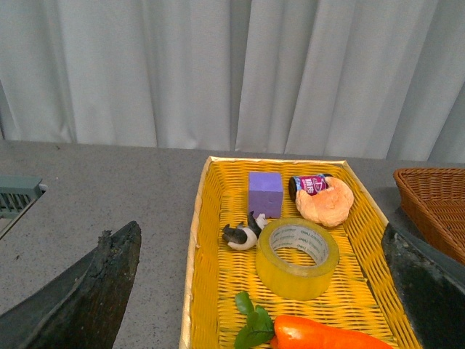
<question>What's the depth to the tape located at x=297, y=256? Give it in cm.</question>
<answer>approximately 44.7 centimetres</answer>
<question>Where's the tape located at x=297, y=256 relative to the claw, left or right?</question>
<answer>right</answer>
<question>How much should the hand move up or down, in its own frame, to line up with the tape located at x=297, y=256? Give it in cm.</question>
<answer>down: 26.0 centimetres</answer>
